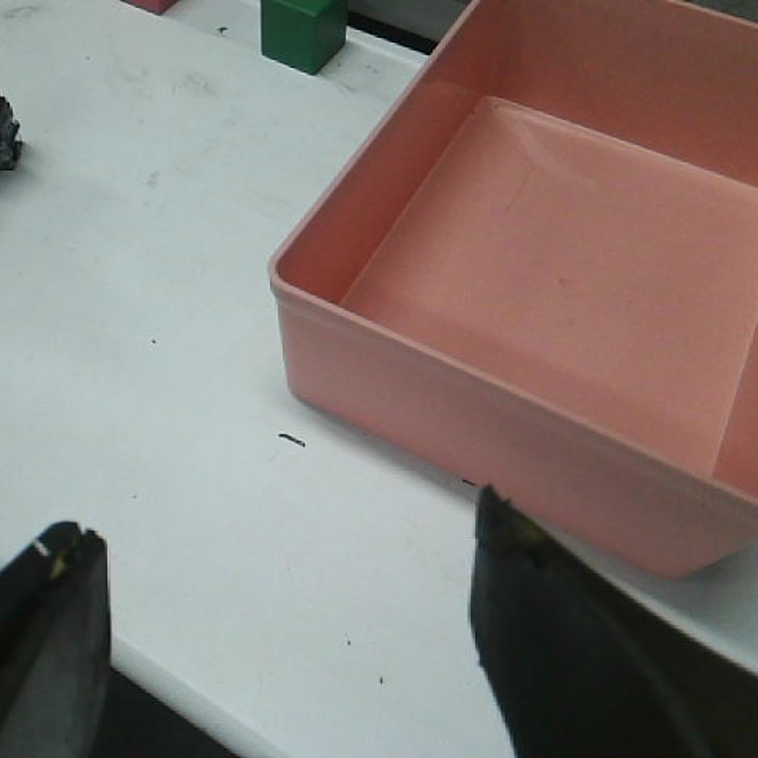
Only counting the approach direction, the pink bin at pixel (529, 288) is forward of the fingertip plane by 36.0 centimetres.
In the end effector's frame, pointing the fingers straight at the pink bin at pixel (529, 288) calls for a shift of 15.1 centimetres right and 5.3 centimetres down.
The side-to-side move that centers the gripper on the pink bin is 15.1 centimetres right.
